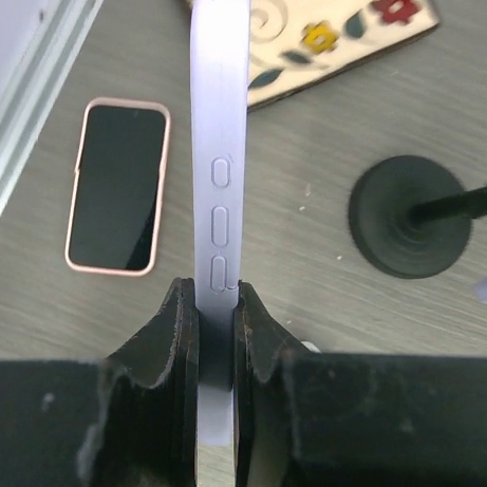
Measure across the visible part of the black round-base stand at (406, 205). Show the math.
Real size: about 10.9 cm
Opposite edges: (397, 156), (421, 277)
Apparent size = sqrt((421 - 397)^2 + (277 - 156)^2) = 123 px
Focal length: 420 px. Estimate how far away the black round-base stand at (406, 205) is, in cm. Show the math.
Distance from the camera = focal length * real size / apparent size = 420 * 10.9 / 123 = 37.2 cm
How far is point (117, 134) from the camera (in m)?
0.359
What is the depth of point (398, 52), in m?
0.396
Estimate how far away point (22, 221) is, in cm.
35.7
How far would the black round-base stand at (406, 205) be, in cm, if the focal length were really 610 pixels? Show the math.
Distance from the camera = focal length * real size / apparent size = 610 * 10.9 / 123 = 54.1 cm
